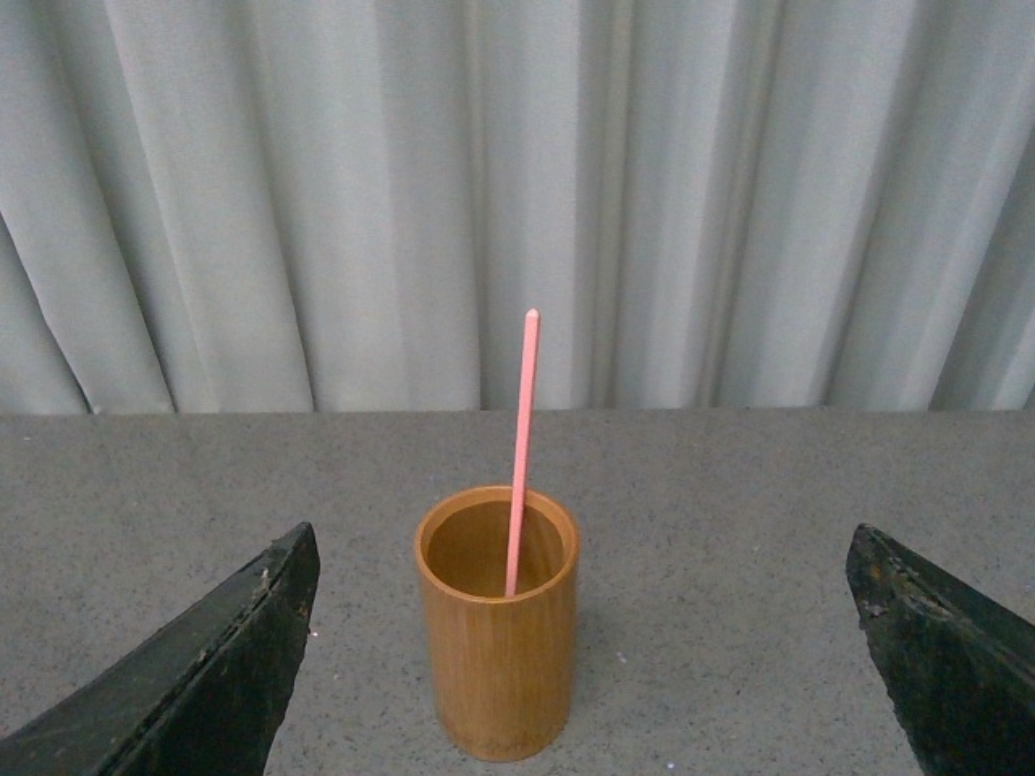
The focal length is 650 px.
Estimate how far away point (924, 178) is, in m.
0.58
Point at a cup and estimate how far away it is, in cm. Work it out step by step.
Location: (502, 653)
Opposite edges: (426, 623), (574, 623)
Size in the image = 574 − 426 = 148 px
Real size ≈ 7.3 cm
Distance from the camera = focal length × real size ÷ size in the image = 650 × 7.3 ÷ 148 = 32.1 cm
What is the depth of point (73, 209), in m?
0.54
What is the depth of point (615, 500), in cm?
53.7
